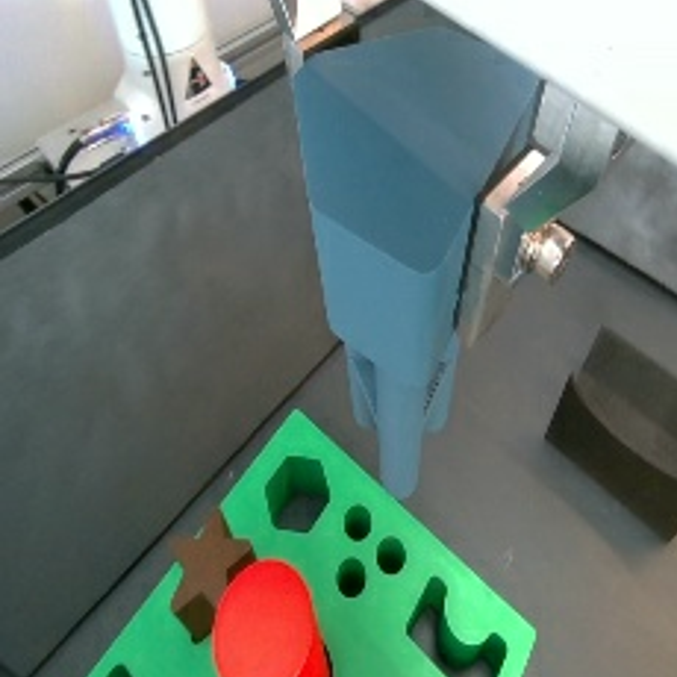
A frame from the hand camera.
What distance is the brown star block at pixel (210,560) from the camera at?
0.293 m.
